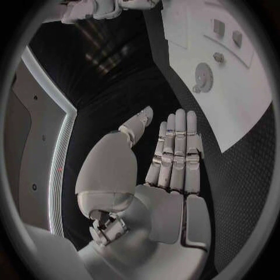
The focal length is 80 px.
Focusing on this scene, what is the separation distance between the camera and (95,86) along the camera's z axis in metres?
1.376

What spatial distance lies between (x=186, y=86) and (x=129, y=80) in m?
1.558

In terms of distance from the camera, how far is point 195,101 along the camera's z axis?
22.5 centimetres

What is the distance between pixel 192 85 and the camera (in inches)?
8.32

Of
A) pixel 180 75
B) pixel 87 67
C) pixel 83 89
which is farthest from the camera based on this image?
pixel 83 89

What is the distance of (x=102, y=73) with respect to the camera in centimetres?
122.3

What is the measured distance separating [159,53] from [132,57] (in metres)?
1.150

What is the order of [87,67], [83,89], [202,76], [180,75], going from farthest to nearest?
[83,89]
[87,67]
[180,75]
[202,76]

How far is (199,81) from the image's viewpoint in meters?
0.148

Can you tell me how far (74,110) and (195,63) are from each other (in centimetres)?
202.8

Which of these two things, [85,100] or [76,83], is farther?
[85,100]

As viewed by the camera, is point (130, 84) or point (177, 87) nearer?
point (177, 87)

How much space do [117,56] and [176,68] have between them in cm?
135.0

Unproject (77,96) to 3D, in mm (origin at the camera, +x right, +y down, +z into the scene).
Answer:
(-1411, -773, 1299)

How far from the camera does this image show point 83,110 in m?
1.534

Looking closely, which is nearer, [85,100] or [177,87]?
[177,87]

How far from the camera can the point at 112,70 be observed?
1.274 m

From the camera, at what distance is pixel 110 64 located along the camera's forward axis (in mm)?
1146

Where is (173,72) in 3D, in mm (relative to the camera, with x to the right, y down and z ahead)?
(155, -268, 319)

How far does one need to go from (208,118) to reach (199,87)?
2.94 inches

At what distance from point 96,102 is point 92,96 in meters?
0.199

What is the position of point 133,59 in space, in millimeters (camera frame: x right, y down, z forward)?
(-145, -1216, 1195)

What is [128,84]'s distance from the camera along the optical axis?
144.6cm
